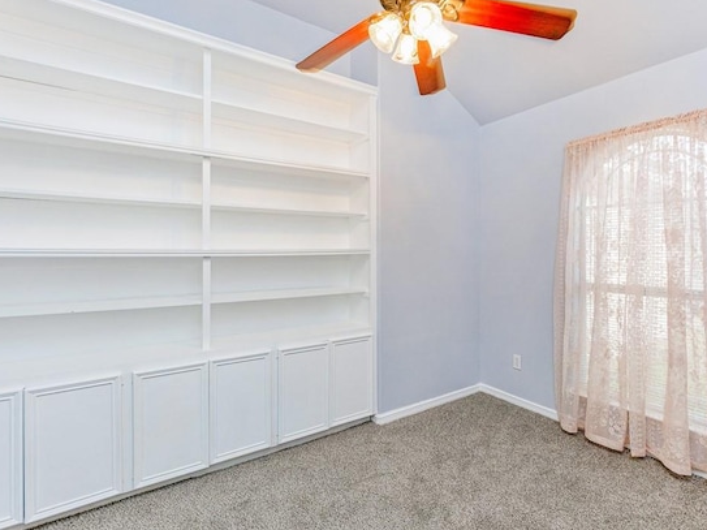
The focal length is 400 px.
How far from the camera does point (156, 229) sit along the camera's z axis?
2.44 meters

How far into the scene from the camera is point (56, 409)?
1.91 metres

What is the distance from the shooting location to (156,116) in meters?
2.42

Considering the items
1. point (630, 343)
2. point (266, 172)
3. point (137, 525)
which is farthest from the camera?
point (266, 172)

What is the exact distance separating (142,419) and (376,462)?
1300 mm

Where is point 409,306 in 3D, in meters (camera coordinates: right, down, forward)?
(0.44, 0.32, 3.05)

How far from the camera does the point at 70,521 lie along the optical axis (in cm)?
194

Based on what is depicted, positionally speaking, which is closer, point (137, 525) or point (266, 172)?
point (137, 525)

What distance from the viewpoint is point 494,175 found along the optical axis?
332cm

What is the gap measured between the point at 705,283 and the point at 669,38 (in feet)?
4.45

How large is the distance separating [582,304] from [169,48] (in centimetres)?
299

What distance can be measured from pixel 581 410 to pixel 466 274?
4.36 feet

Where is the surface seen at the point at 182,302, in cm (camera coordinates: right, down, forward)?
(-94, 21, 227)

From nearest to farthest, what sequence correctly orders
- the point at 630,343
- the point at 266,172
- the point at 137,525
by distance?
1. the point at 137,525
2. the point at 630,343
3. the point at 266,172

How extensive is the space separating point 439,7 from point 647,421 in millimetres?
2518

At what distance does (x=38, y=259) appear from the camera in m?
2.16

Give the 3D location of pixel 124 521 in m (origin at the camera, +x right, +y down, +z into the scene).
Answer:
(-1.07, 1.20, 1.93)

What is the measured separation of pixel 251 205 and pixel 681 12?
2.63 m

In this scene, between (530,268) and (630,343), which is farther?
(530,268)

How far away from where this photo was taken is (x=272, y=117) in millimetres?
2577

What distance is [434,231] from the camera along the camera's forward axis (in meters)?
3.17

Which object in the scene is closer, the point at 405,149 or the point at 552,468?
the point at 552,468

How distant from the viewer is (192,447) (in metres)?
2.22
